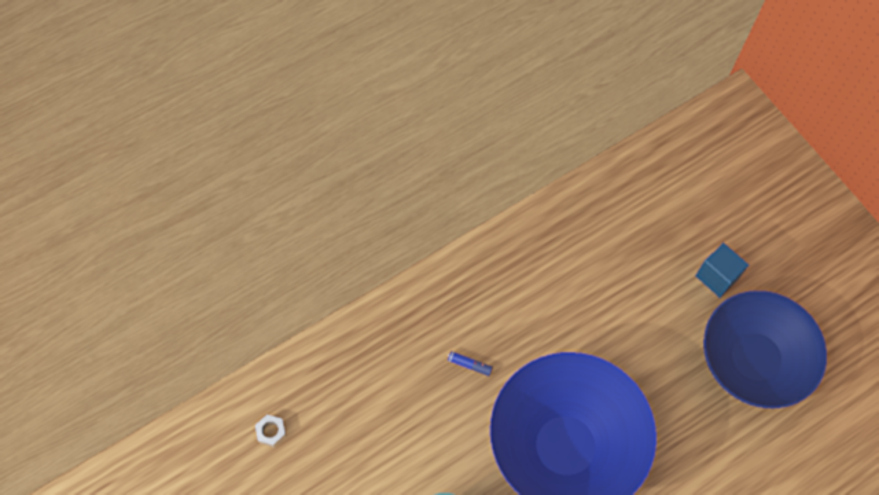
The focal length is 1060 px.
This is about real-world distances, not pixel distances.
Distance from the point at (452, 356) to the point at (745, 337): 0.29m
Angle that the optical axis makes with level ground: 67°
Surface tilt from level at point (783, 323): 33°
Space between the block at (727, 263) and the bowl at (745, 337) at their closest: 0.01m
